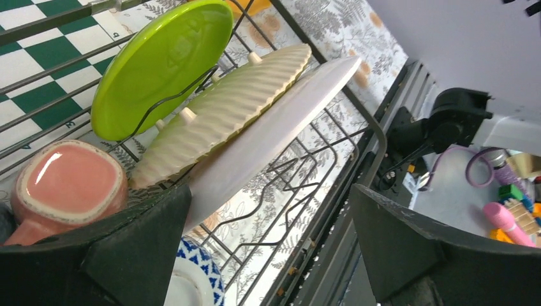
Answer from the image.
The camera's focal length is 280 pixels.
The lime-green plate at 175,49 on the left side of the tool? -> Yes
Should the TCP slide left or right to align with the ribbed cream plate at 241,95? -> left
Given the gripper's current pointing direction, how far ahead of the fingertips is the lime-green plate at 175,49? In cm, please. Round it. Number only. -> 11
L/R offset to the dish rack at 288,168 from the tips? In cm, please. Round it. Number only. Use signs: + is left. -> -2
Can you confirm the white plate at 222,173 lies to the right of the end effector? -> No
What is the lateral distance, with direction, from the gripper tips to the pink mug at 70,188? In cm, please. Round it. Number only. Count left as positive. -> 11
